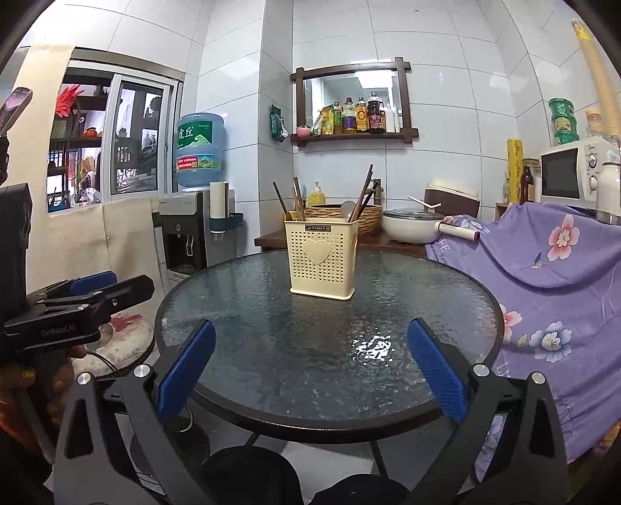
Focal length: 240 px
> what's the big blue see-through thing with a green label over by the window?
It's a large water jug sitting on a dispenser.
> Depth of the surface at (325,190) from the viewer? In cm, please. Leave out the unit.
145
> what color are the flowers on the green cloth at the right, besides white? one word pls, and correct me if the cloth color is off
Purple
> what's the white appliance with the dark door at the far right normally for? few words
heating up food
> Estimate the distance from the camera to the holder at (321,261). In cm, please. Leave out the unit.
47
